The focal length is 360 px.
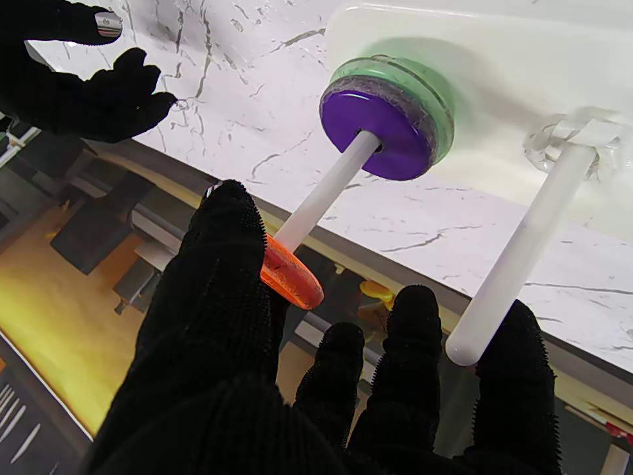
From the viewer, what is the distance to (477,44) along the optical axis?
0.403 feet

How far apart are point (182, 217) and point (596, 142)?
0.79m

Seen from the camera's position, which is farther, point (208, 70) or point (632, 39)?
point (208, 70)

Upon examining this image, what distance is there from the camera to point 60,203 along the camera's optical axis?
2.938ft

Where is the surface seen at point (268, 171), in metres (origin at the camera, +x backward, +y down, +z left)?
(-0.420, -0.077, 0.056)

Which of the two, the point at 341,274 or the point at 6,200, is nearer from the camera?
the point at 341,274

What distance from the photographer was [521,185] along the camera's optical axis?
0.527ft

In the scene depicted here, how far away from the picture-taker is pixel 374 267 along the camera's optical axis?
65.2cm

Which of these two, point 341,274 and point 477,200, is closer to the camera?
point 477,200

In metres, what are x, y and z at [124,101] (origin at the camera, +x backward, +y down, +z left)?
(-0.271, -0.104, 0.147)

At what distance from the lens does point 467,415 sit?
52.6cm

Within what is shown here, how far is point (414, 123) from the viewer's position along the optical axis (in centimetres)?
13.7

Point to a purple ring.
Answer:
(380, 135)

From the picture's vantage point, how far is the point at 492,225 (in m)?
0.25

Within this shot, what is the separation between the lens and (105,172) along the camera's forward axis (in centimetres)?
91.2

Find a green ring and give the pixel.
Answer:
(423, 83)

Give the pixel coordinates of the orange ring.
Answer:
(291, 276)

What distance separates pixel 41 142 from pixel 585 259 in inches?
51.59

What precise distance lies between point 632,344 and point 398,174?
23.7 cm

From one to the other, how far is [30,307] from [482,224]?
3.106ft
